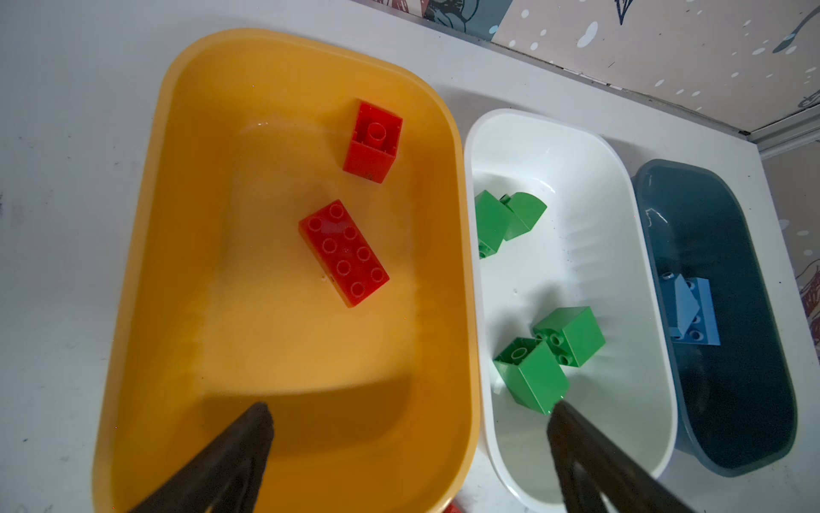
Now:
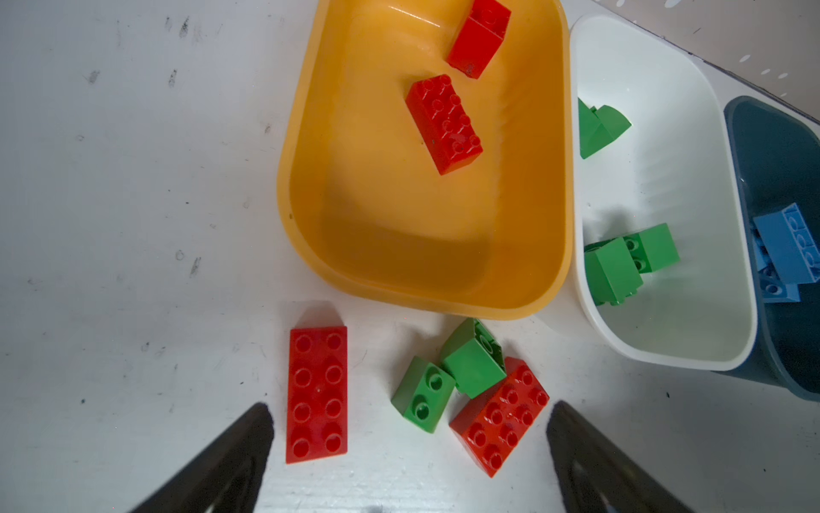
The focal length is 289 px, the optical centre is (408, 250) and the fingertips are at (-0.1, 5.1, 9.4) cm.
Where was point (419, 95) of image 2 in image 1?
[312, 227]
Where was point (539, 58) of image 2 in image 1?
[438, 169]
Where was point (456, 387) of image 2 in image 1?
out of view
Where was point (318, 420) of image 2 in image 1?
out of view
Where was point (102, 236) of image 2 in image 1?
out of view
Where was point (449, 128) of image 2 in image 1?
[347, 266]
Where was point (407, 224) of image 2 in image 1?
[316, 378]
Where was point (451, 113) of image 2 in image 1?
[348, 248]
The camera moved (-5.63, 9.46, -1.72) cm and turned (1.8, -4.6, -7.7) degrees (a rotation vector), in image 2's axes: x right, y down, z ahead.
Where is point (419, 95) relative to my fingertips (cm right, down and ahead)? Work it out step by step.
Match in image 1: (312, 227)
Lens distortion: small
Corrected for the turn = (312, 227) rotated by (-1.8, 4.6, 7.7) degrees = (341, 226)
Shift in y = 226 - 95 = 131 px
Pixels from centre = 226 - 250 = -24 px
Depth = (focal length · move down - pixels from centre · move ahead) / shift = (289 · 9.46 - (-24) · (-1.72)) / 131 = (2733.94 - 41.28) / 131 = 2692.66 / 131 = 20.6 cm
Right of the camera ≈ 0.8 cm
Down from the camera ≈ -10.4 cm
From the fingertips = (right, down, depth) - fingertips = (0.8, -10.4, 20.6) - (-0.1, 5.1, 9.4) = (0.9, -15.5, 11.2) cm
Would the fingertips close on that exact spot? no
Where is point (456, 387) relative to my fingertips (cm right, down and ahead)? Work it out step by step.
Match in image 1: out of view, so can't triangulate
Depth ≈ 19.2 cm
Right of the camera ≈ 3.2 cm
Down from the camera ≈ 8.5 cm
From the fingertips = (right, down, depth) - fingertips = (3.2, 8.5, 19.2) - (-0.1, 5.1, 9.4) = (3.3, 3.4, 9.8) cm
Would the fingertips close on that exact spot? no
